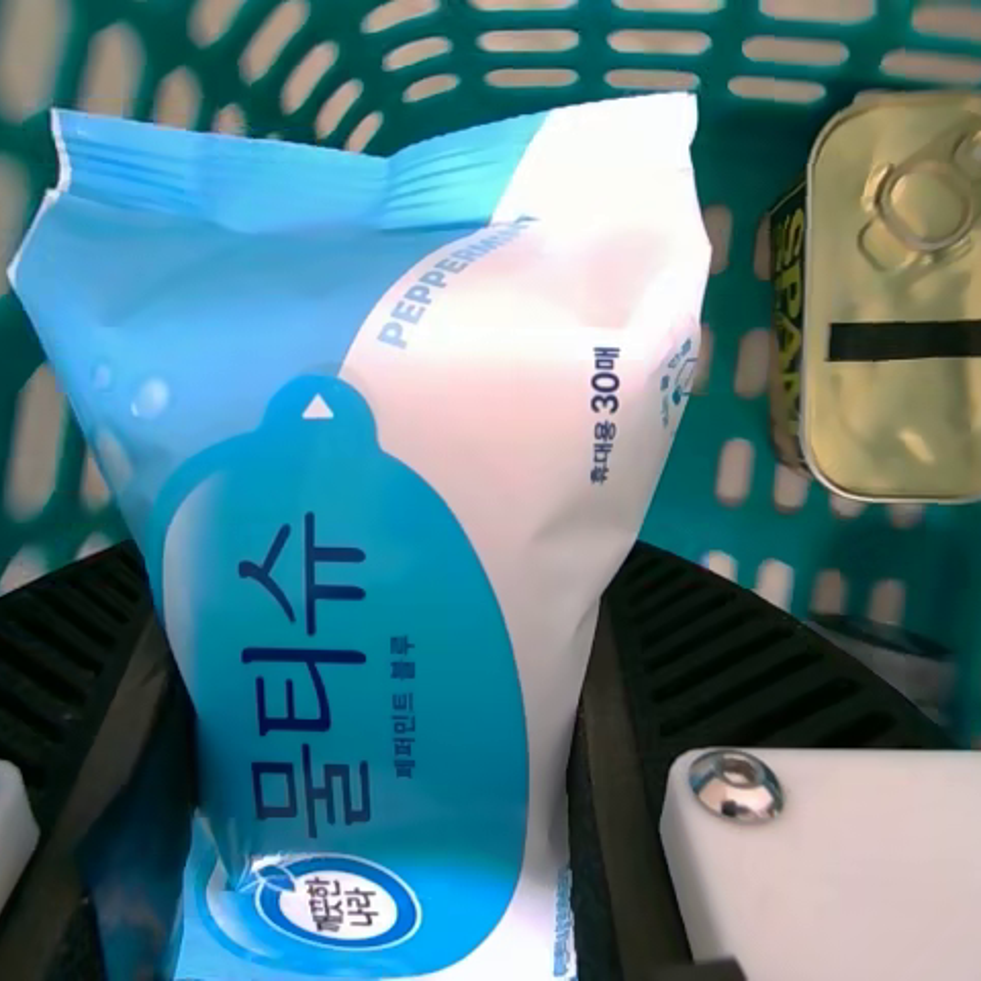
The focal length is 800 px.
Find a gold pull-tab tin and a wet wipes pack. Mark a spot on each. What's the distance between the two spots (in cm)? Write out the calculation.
Gold pull-tab tin: pixel (932, 307), depth ≈ 19.8 cm
Wet wipes pack: pixel (409, 471), depth ≈ 8.2 cm
Offset across the image ≈ 13.2 cm
Depth offset = 19.8 − 8.2 = 11.6 cm
Total distance = √(offset across the image² + depth offset²) = √(13.2² + 11.6²) = 17.6 cm
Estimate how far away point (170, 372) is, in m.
0.082
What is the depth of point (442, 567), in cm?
8.5
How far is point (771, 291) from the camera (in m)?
0.245
